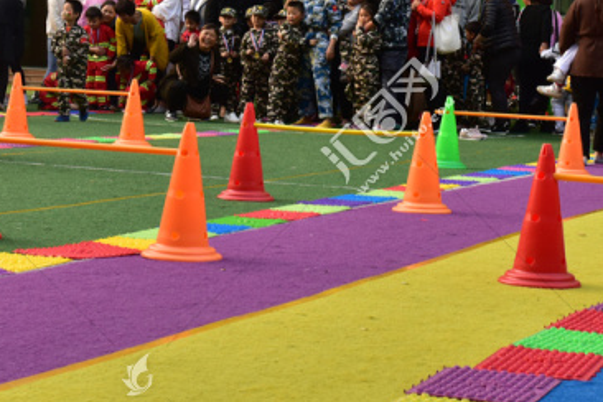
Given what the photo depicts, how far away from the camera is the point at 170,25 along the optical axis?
68.2 ft

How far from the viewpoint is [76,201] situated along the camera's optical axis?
10.2 metres

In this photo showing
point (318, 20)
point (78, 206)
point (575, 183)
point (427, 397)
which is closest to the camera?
point (427, 397)

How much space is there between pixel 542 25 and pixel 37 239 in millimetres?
11745

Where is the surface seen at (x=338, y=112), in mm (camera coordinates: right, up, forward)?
(467, 1111, 18565)

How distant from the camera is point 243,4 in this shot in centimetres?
2005

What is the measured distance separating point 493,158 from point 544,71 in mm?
4304

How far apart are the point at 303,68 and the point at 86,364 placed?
44.4ft

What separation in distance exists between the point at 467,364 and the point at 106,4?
14.6 metres

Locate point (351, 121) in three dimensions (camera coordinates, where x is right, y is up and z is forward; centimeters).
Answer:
(63, 100, 1850)

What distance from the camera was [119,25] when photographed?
767 inches

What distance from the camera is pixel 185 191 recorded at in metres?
7.73

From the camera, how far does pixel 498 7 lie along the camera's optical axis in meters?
18.6

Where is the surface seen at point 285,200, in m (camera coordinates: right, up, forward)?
(-0.11, 0.01, 10.78)

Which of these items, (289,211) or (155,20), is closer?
(289,211)

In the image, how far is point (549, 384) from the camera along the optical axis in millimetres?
5249

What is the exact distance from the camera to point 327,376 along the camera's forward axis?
5.34 meters

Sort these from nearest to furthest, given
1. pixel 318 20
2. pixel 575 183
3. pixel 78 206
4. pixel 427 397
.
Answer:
pixel 427 397 < pixel 78 206 < pixel 575 183 < pixel 318 20

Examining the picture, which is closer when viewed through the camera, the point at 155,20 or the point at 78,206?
the point at 78,206

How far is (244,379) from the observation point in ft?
17.2

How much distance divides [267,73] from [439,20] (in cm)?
260

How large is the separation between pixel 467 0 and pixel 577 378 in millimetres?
13593

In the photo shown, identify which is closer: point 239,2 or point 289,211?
point 289,211
